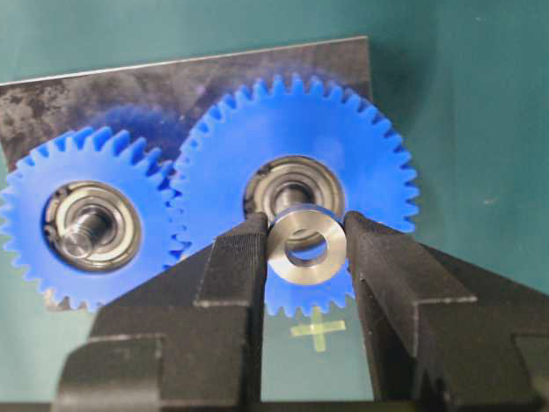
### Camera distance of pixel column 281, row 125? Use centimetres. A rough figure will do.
19 centimetres

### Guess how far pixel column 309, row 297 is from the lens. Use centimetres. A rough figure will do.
21 centimetres

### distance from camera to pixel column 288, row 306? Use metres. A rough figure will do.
0.21 metres

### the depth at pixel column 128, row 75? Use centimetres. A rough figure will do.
22 centimetres

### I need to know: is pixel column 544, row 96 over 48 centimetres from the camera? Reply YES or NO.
NO

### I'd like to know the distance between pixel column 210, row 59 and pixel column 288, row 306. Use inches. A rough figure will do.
4 inches

